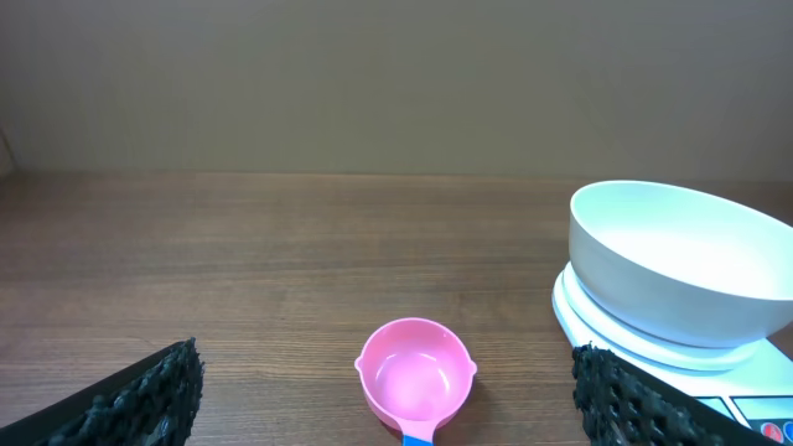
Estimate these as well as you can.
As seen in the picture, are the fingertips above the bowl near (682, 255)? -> nope
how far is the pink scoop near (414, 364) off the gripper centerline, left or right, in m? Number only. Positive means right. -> 0.013
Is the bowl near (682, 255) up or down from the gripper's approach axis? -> down
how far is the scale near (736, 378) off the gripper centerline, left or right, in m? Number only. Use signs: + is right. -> 0.236
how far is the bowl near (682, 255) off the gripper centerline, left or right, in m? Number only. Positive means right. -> 0.259
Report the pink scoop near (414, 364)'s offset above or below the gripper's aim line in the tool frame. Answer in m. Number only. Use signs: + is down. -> 0.156
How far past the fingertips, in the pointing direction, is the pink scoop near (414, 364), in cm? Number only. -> 15.3
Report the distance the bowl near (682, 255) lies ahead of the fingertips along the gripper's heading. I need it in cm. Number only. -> 24.2
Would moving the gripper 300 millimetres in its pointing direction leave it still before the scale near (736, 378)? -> nope
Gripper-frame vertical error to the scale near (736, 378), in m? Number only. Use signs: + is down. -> 0.146
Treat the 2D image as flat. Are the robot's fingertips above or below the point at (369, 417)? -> above
